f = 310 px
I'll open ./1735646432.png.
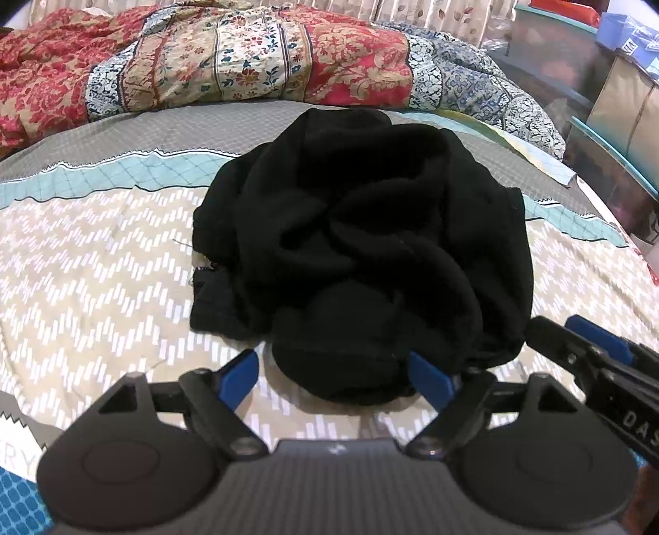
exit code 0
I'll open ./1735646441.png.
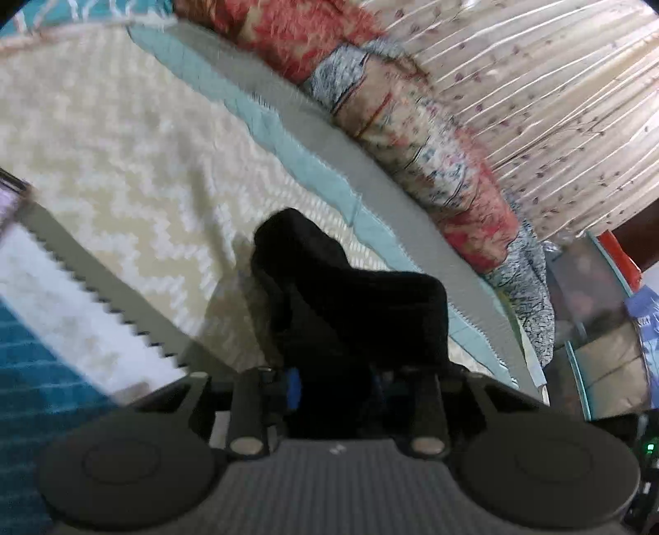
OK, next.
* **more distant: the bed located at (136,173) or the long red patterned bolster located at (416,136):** The long red patterned bolster.
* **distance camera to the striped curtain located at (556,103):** 88.4 centimetres.
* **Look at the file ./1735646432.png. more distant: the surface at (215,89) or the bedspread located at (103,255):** The surface at (215,89).
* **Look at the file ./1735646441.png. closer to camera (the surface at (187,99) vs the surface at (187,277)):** The surface at (187,277).
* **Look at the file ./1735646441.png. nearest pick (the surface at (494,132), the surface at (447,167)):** The surface at (447,167).
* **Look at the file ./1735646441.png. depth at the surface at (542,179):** 115.2 centimetres.
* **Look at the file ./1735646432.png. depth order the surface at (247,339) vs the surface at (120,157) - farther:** The surface at (120,157).
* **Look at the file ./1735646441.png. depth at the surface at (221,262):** 19.9 centimetres.
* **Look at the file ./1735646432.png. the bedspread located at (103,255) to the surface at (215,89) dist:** 38.1 centimetres.
